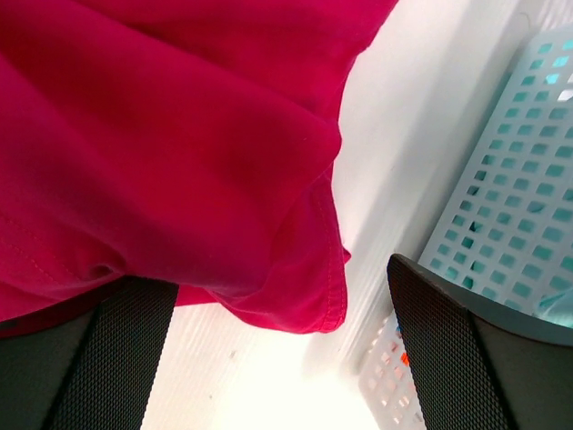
[INFO] measured depth of the surface at (35, 52): 4 inches
[INFO] spatial distance the surface at (497, 185) to the surface at (480, 13): 4 inches
[INFO] range to the surface at (165, 115): 5 inches
